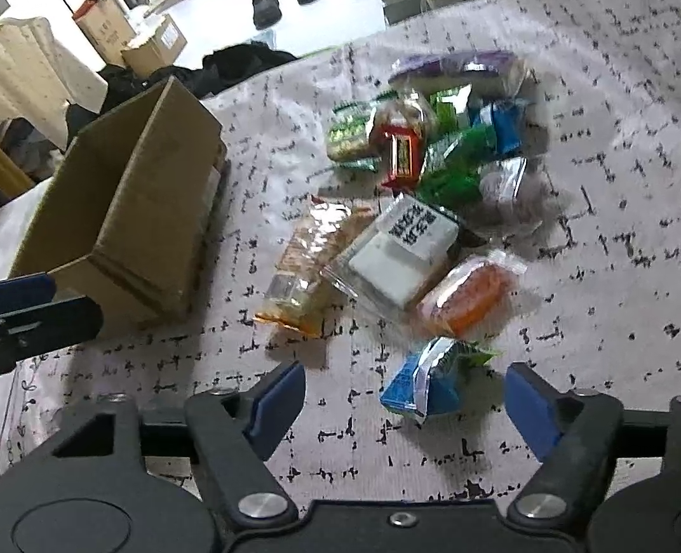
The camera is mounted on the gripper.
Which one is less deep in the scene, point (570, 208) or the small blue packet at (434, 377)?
That's the small blue packet at (434, 377).
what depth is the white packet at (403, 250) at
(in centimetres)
Depth: 27.9 centimetres.
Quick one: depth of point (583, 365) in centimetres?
About 21.5 centimetres.
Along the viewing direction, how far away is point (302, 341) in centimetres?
Point (302, 341) sits about 30.0 centimetres away.
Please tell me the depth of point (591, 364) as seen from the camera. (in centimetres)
I'd say 21.4 centimetres.
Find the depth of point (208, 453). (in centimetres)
Around 7.3 centimetres.
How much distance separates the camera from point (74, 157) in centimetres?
Roughly 43.0 centimetres.
